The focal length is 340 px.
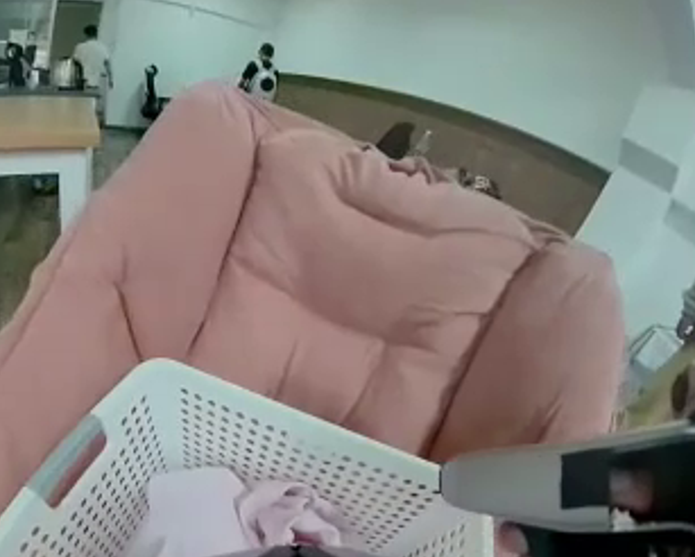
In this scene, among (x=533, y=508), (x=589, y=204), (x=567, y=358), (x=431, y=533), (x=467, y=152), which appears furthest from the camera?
(x=467, y=152)

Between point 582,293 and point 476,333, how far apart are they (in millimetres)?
144

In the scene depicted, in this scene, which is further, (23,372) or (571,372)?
(571,372)

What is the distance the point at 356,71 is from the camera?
391.2cm

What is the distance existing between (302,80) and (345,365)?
5.07 m

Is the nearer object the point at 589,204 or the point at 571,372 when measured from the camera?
the point at 571,372

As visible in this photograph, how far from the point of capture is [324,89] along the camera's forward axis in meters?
4.32

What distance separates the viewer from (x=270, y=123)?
1.493 feet

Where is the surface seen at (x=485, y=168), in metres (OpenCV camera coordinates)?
(1.190, -0.981, 3.022)

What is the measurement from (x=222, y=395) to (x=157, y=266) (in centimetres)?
17.0

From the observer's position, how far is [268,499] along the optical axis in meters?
0.28

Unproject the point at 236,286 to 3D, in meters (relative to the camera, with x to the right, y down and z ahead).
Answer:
(-0.138, 0.006, 0.421)

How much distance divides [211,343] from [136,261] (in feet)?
0.44

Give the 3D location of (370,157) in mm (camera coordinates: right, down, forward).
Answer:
(29, -151, 441)

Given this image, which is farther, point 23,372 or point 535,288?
point 535,288

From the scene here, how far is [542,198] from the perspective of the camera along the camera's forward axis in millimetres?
2696

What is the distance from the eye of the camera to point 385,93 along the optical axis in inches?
145.73

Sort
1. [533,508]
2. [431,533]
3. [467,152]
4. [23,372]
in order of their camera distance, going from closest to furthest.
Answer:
[533,508], [23,372], [431,533], [467,152]

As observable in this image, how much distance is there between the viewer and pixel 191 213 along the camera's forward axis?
37.7 centimetres

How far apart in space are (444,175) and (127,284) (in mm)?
412

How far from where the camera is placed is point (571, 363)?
0.35 metres

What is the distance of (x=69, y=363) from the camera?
0.821 feet

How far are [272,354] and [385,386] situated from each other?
5.78 inches
